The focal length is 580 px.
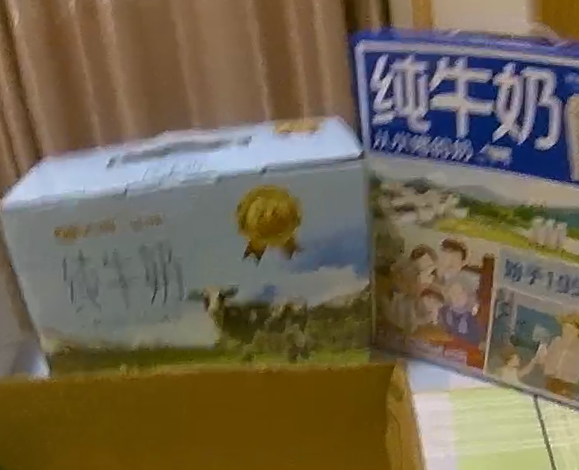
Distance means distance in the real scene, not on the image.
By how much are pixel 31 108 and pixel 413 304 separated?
111.0 cm

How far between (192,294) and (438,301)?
204mm

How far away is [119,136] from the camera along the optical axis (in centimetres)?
137.4

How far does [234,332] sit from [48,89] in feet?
3.460

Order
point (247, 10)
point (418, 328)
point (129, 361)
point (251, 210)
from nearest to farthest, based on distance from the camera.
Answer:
1. point (251, 210)
2. point (129, 361)
3. point (418, 328)
4. point (247, 10)

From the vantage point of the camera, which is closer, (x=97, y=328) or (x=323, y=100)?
(x=97, y=328)

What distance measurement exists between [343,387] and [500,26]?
0.416 m

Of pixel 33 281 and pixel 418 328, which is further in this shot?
pixel 418 328

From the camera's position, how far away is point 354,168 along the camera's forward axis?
41.5 cm

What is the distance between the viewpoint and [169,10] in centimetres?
129.2

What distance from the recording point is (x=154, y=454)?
0.348 meters

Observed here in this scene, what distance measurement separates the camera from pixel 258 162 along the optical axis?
42.3cm

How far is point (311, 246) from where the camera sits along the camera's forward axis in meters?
0.437

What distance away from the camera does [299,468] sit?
0.349m

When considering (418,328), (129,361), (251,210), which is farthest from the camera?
(418,328)

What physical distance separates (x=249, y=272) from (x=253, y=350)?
7.1 centimetres

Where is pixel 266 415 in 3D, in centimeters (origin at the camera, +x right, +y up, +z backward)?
(-1.2, -10.3, -33.0)

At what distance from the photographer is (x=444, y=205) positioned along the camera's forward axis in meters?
0.452

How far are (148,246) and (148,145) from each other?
111 millimetres

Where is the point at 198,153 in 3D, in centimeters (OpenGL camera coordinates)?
(-6.9, 6.4, -45.7)

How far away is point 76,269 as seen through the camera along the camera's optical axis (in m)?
0.431

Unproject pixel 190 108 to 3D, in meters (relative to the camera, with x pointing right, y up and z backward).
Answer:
(-0.227, 0.306, -1.385)

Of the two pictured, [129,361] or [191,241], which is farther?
[129,361]
